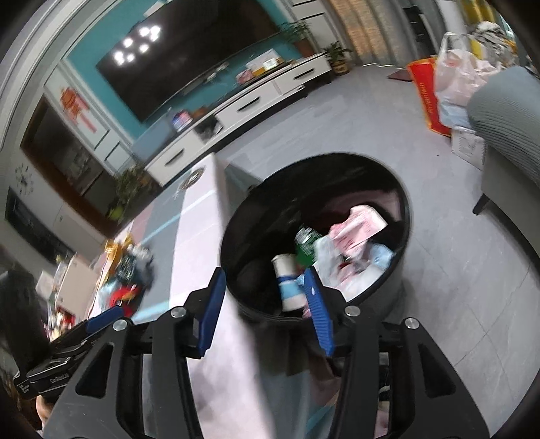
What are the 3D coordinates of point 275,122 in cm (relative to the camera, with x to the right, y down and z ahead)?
(6.9, -81.8, 161.8)

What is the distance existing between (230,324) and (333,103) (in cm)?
161.7

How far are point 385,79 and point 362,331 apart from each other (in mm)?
1972

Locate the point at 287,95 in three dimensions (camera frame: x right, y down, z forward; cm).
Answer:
(18.1, -114.0, 166.9)

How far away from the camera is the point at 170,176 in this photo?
182.9 cm

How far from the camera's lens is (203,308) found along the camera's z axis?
0.268ft

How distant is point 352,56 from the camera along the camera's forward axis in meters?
1.682

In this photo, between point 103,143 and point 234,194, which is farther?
point 103,143

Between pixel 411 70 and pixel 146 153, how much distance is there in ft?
7.006

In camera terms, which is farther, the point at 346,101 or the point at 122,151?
the point at 122,151

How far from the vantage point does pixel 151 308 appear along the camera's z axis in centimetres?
27.2

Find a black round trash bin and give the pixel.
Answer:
(401,216)

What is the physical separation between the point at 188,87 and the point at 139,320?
80.90 inches

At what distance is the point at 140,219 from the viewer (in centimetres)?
56.0

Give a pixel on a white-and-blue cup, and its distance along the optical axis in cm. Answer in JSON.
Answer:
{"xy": [288, 283], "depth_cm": 29.1}

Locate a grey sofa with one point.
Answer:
(506, 135)

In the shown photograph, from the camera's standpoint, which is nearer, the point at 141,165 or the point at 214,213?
the point at 214,213

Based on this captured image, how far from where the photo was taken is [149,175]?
1832 mm

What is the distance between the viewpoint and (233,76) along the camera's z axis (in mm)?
1673

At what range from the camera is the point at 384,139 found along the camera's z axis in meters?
0.842
